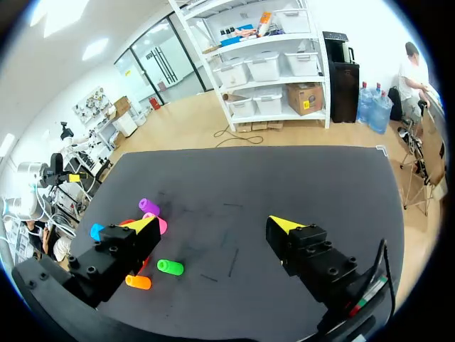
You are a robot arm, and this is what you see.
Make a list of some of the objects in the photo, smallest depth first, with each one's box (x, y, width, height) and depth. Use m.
orange plastic cup: [125, 275, 26, 15], 0.221 m
green plastic cup: [157, 259, 27, 17], 0.227 m
purple plastic cup: [139, 198, 21, 18], 0.340 m
white storage bin: [284, 52, 34, 24], 0.922 m
white storage bin: [245, 51, 34, 30], 1.031 m
white metal shelf: [220, 73, 105, 20], 1.088 m
cardboard box: [287, 83, 36, 32], 1.170 m
white storage bin: [213, 58, 34, 30], 1.181 m
white storage bin: [253, 86, 29, 29], 1.335 m
white metal shelf: [231, 103, 95, 20], 1.408 m
white storage bin: [228, 91, 28, 27], 1.515 m
cardboard box: [267, 120, 17, 10], 1.530 m
cardboard box: [252, 121, 15, 9], 1.630 m
cardboard box: [237, 123, 15, 10], 1.727 m
cardboard box: [114, 96, 17, 20], 2.981 m

